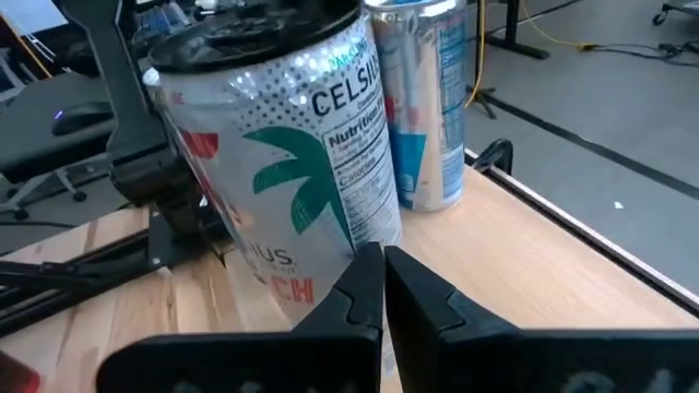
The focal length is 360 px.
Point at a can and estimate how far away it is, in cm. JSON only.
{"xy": [270, 80], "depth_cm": 8.6}
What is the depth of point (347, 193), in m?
0.113
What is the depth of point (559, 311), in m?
0.179
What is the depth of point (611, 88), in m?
2.084
